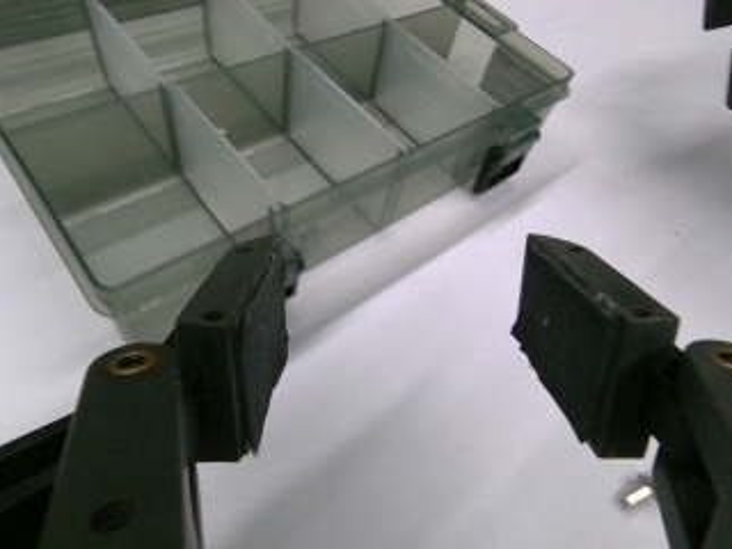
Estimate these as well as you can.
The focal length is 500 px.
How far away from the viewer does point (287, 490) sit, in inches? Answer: 5.4 in.
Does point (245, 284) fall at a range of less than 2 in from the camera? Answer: No.
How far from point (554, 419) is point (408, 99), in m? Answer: 0.142 m.
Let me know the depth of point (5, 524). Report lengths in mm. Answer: 61 mm.
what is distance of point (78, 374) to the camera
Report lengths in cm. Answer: 14.5 cm.
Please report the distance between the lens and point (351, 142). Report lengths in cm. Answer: 17.9 cm.
